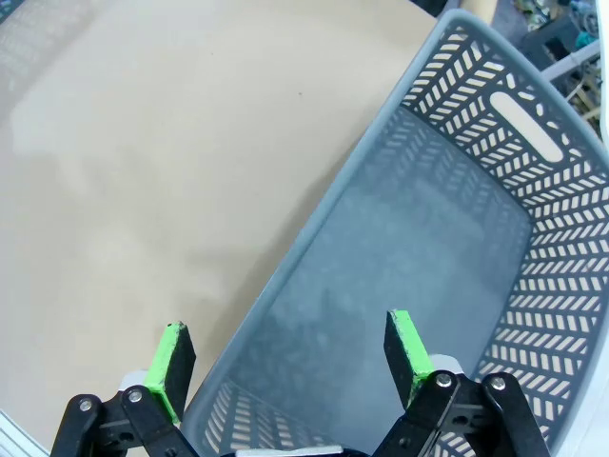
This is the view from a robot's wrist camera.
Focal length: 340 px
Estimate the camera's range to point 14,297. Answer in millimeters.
213 mm

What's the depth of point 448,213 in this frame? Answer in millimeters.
290 mm

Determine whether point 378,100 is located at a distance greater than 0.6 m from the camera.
no

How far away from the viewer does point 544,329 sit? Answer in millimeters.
229 mm

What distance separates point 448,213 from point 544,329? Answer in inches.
5.3 in

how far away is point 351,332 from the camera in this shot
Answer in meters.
0.261 m

